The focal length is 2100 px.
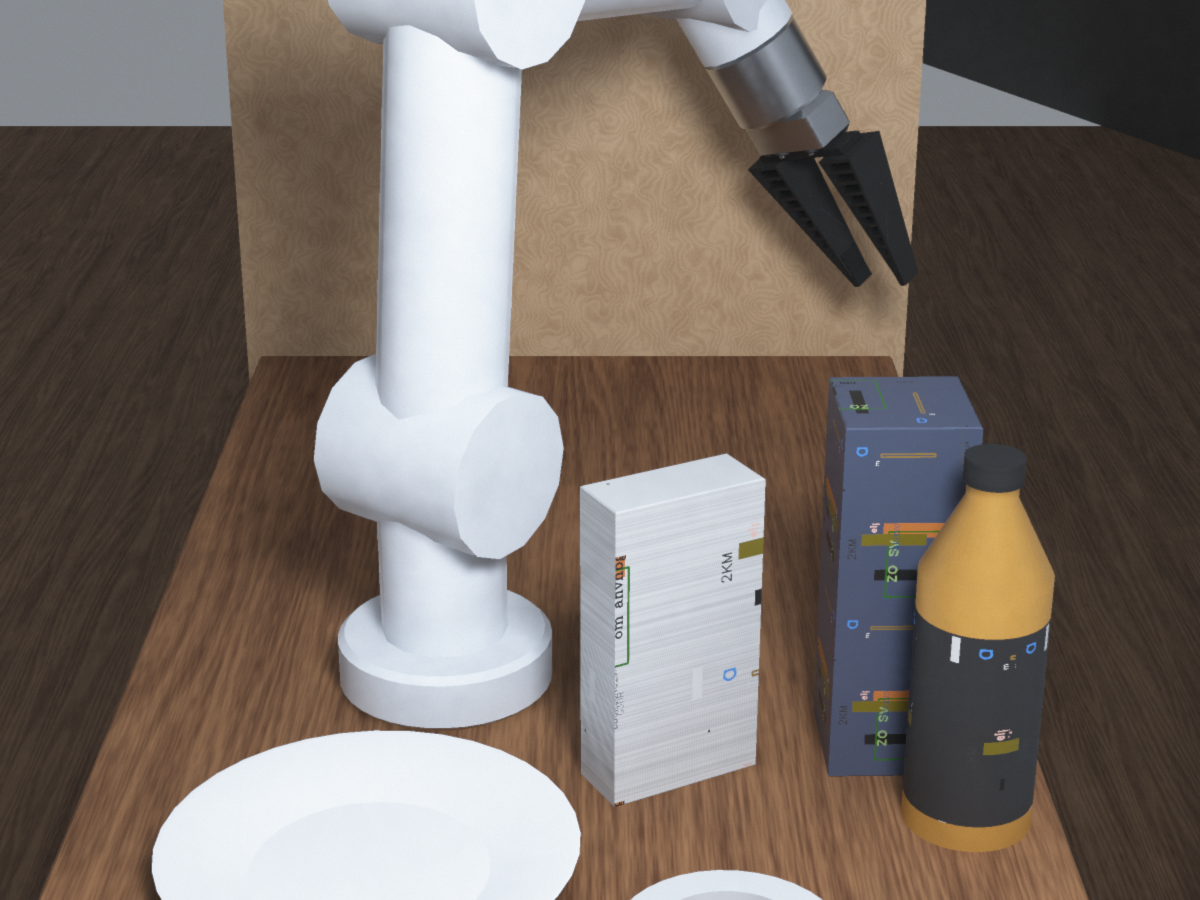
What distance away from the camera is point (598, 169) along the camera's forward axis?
5.495 ft

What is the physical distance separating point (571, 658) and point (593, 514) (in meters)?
0.217

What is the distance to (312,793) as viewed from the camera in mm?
1116

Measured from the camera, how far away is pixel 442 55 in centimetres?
107.8

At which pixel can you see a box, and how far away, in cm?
(670, 626), 109.2 cm

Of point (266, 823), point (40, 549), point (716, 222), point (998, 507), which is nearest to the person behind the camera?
point (998, 507)

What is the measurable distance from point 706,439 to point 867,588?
0.486 m

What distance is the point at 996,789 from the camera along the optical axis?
42.00 inches

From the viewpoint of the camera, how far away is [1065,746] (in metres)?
2.694

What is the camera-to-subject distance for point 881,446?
1.069m

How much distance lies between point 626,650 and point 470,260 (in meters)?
0.222

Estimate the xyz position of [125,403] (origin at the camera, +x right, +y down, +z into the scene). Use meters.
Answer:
(-0.848, -0.083, 3.760)

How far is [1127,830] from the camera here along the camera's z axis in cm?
251.9

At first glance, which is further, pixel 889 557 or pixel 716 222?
pixel 716 222

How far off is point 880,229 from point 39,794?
1515mm

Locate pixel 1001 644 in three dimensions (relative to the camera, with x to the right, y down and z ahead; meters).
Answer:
(0.197, 0.096, 1.033)

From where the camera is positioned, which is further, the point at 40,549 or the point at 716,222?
the point at 40,549

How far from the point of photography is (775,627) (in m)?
1.304
